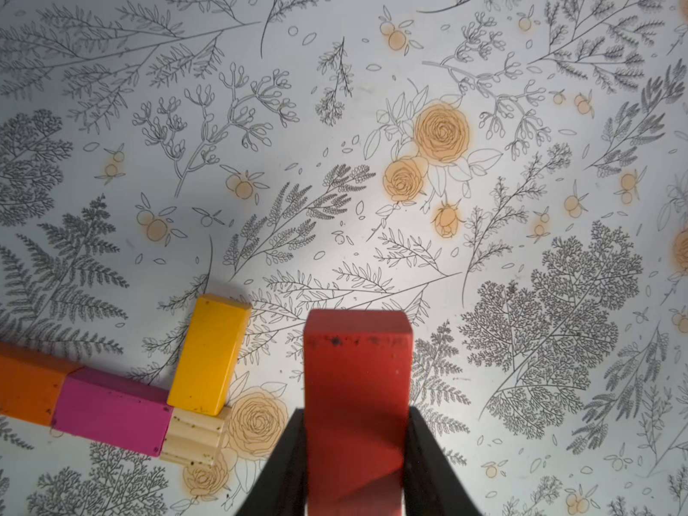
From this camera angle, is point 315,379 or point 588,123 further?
point 588,123

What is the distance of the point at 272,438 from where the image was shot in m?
0.187

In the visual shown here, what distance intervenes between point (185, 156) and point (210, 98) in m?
0.039

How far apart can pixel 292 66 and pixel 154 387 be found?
0.685 feet

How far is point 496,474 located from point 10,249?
33.5cm

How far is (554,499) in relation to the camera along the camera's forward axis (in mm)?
198

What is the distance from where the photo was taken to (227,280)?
0.610ft

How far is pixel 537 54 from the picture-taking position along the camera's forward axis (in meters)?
0.203

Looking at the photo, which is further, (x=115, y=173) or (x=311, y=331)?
(x=115, y=173)

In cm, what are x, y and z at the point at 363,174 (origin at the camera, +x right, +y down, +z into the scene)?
(1.4, -5.2, 19.3)

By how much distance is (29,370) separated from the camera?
0.163 meters

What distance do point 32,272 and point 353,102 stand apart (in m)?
0.220

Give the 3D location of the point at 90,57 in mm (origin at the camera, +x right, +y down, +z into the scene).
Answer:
(-156, -116, 183)

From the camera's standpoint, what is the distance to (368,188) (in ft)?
0.633

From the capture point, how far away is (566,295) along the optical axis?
7.92 inches

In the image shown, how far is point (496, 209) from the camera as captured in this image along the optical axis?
0.199 metres

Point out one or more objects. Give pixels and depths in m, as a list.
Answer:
- yellow block (209,353): 0.170 m
- red block (356,379): 0.081 m
